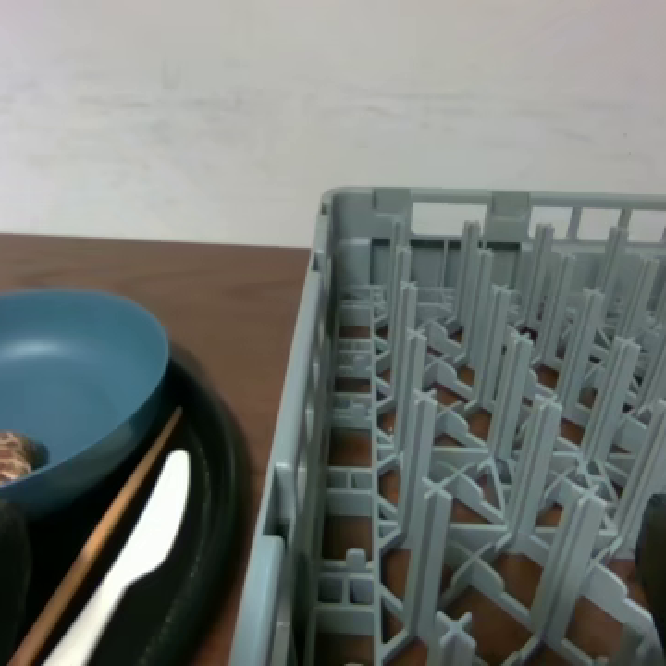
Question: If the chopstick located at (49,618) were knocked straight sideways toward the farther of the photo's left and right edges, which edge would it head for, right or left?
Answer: right

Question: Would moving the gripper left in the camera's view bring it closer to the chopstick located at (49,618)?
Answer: yes

